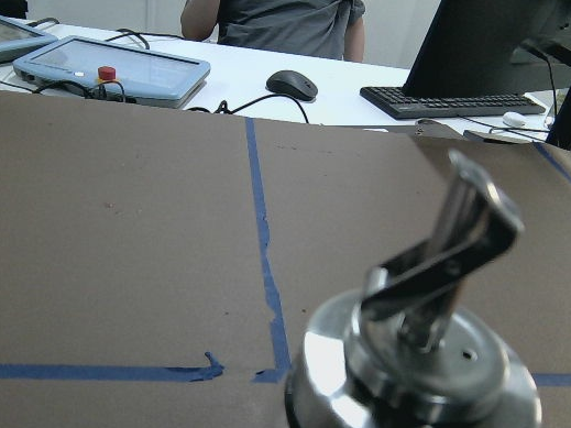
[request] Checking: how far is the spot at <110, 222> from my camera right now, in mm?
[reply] About 407 millimeters.
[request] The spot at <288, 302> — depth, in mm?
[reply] Its depth is about 365 millimeters.
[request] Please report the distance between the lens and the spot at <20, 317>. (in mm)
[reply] Roughly 310 millimeters from the viewpoint.
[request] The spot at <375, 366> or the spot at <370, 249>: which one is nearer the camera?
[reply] It looks like the spot at <375, 366> is nearer.
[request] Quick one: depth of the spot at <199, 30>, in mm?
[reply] It's about 1584 millimeters away.
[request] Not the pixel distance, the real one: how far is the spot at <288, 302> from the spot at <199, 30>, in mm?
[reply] It comes to 1399 millimeters.
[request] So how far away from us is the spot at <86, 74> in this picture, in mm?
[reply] Close to 869 millimeters.
